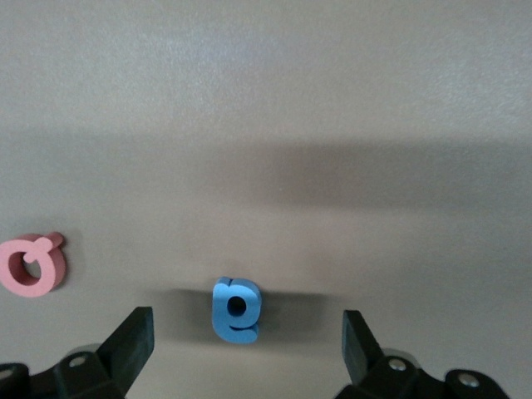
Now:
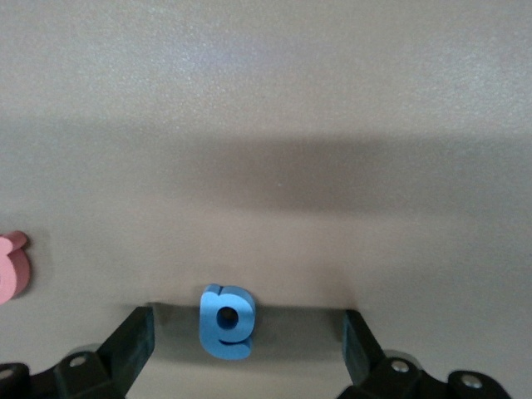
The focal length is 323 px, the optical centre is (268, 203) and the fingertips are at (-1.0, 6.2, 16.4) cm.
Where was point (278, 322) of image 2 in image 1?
[282, 308]
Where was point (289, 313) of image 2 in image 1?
[293, 301]
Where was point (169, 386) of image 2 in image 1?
[187, 366]
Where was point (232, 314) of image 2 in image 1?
[241, 302]
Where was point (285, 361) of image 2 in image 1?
[289, 344]
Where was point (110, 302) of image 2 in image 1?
[134, 293]
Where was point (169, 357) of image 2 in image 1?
[188, 339]
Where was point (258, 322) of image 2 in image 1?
[264, 309]
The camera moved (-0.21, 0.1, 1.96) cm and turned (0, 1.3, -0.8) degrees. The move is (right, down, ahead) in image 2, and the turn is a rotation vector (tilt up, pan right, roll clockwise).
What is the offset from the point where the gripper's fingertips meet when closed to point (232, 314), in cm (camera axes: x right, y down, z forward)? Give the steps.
In image 1: (241, 302)
Lens distortion: small
Without the rotation = (241, 302) rotated by (0, -1.3, 0.8) degrees = (232, 302)
Parallax in y = 302 - 314 = -12 px
Pixels from centre = 302 - 203 = 99 px
Depth = (focal length * move down - pixels from centre * move ahead) / parallax = (323 * 0.1 - 99 * 1.96) / (-12) = (32.3 - 194.04) / (-12) = -161.74 / (-12) = 13.5 cm
Right of the camera = (x - centre x) * depth / focal length = (232 - 268) * 13.5 / 323 = -1.5 cm
Down from the camera = (y - centre y) * depth / focal length = (314 - 203) * 13.5 / 323 = 4.6 cm
Offset = (right, down, depth) - fingertips = (-1.5, 4.6, 13.5) - (-1.0, 6.2, 16.4) = (-0.5, -1.6, -2.9) cm
Between the fingers? no
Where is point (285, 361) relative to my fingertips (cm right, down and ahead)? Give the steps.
In image 1: (289, 344)
Lens distortion: small
Without the rotation = (289, 344) rotated by (0, -1.3, 0.8) degrees = (280, 344)
Parallax in y = 344 - 361 = -17 px
Pixels from centre = 344 - 203 = 141 px
Depth = (focal length * move down - pixels from centre * move ahead) / parallax = (323 * 0.1 - 141 * 1.96) / (-17) = (32.3 - 276.36) / (-17) = -244.06 / (-17) = 14.4 cm
Right of the camera = (x - centre x) * depth / focal length = (285 - 268) * 14.4 / 323 = 0.8 cm
Down from the camera = (y - centre y) * depth / focal length = (361 - 203) * 14.4 / 323 = 7.0 cm
Offset = (right, down, depth) - fingertips = (0.8, 7.0, 14.4) - (-1.0, 6.2, 16.4) = (1.8, 0.8, -2.0) cm
Between the fingers? yes
